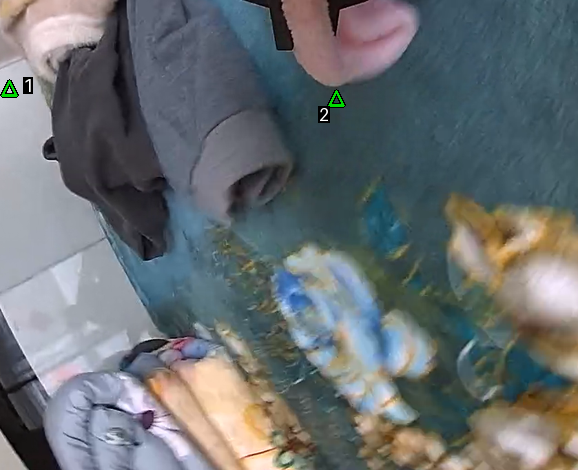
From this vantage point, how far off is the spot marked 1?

From the viewpoint of this photo, the spot marked 1 is 1650mm away.

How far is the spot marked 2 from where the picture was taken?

Looking through the camera, the spot marked 2 is about 223mm away.

